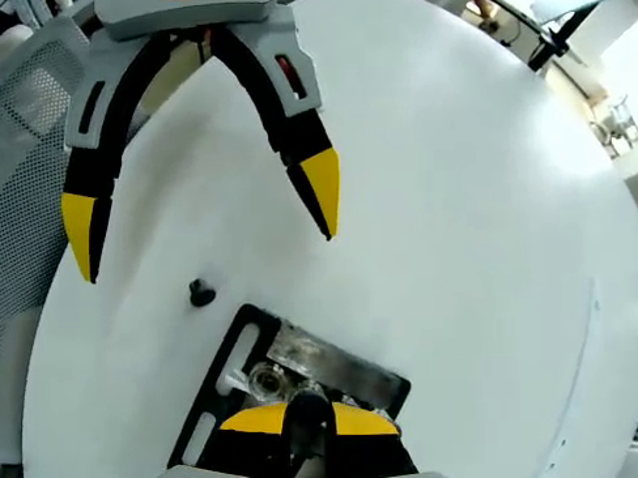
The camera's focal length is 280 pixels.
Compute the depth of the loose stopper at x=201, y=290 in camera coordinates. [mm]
Roughly 172 millimetres from the viewpoint.
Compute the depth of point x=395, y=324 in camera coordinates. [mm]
Roughly 198 millimetres from the viewpoint.
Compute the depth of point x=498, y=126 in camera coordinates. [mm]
Roughly 290 millimetres from the viewpoint.
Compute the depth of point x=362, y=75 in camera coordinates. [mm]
Roughly 269 millimetres from the viewpoint.
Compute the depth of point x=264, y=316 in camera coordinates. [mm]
Roughly 181 millimetres from the viewpoint.
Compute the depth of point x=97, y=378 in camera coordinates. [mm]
Roughly 149 millimetres from the viewpoint.
